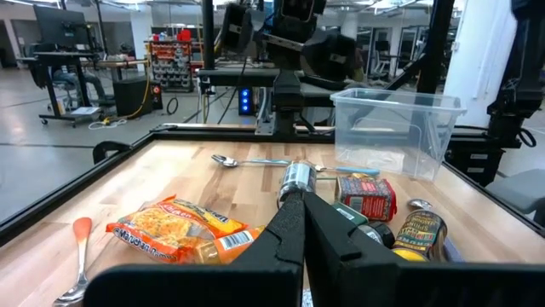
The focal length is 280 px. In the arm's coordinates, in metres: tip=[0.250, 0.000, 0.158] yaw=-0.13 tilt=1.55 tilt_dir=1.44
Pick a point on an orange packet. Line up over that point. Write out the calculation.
Orange packet: pixel (184, 230)
Going straight down, the gripper lands: below the image
Offset right in the image ≈ -0.117 m
Offset up in the image ≈ 0.177 m
Image right, in the arm's axes = (cos(yaw), sin(yaw)) = (cos(-0.13), sin(-0.13)) = (0.992, -0.130)
Image up, in the arm's axes = (-sin(yaw), cos(yaw)) = (0.130, 0.992)
Move = offset right · image right + offset up · image up = -0.117 · (0.992, -0.130) + 0.177 · (0.130, 0.992) = (-0.093, 0.191) m
Goal = tip + move = (0.250, 0.000) + (-0.093, 0.191) = (0.157, 0.191) m
Distance to move = √((-0.093)² + 0.191²) = 0.212 m
Already lined up (within 0.02 m)? 0.212 ≥ 0.02, so no
